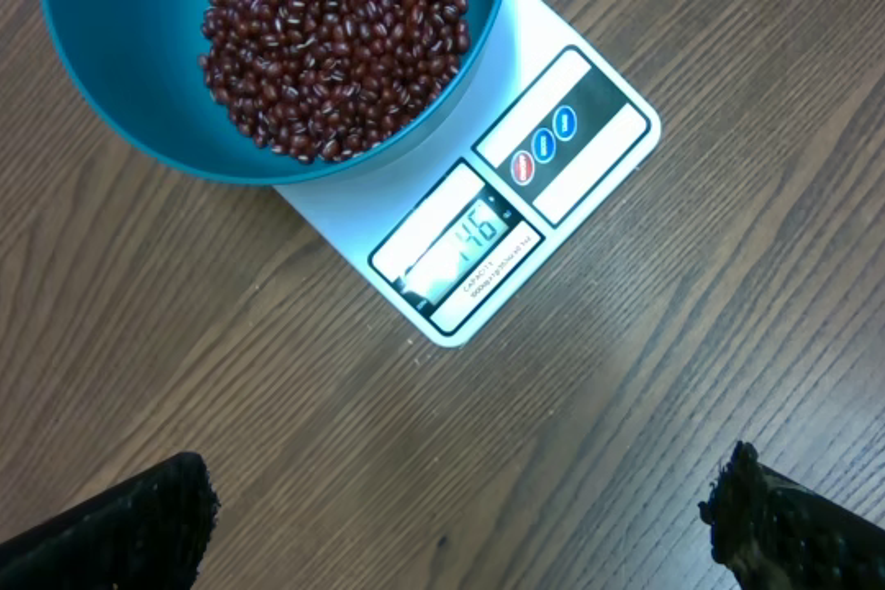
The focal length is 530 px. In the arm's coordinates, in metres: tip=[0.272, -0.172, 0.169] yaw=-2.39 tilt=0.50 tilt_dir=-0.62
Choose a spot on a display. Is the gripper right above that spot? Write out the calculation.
Display: at (477, 230)
Spot straight below the gripper: (509, 374)
Error right in the image ≈ -0.014 m
Error up in the image ≈ 0.070 m
Image right, in the arm's axes = (cos(yaw), sin(yaw)) = (cos(-2.39), sin(-2.39)) = (-0.731, -0.683)
Image up, in the arm's axes = (-sin(yaw), cos(yaw)) = (0.683, -0.731)
Move = error right × image right + error up × image up = -0.014 × (-0.731, -0.683) + 0.070 × (0.683, -0.731) = (0.058, -0.042) m
Goal = tip + move = (0.272, -0.172) + (0.058, -0.042) = (0.330, -0.214) m
Distance to move = √(0.058² + (-0.042)²) = 0.072 m
Lined up (within 0.02 m)? 0.072 ≥ 0.02, so no
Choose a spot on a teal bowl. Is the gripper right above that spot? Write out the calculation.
Teal bowl: at (131, 43)
Spot straight below the gripper: (509, 374)
Error right in the image ≈ -0.150 m
Error up in the image ≈ 0.139 m
Image right, in the arm's axes = (cos(yaw), sin(yaw)) = (cos(-2.39), sin(-2.39)) = (-0.731, -0.683)
Image up, in the arm's axes = (-sin(yaw), cos(yaw)) = (0.683, -0.731)
Move = error right × image right + error up × image up = -0.150 × (-0.731, -0.683) + 0.139 × (0.683, -0.731) = (0.205, 0.001) m
Goal = tip + move = (0.272, -0.172) + (0.205, 0.001) = (0.477, -0.171) m
Distance to move = √(0.205² + 0.001²) = 0.205 m
Lined up (within 0.02 m)? 0.205 ≥ 0.02, so no
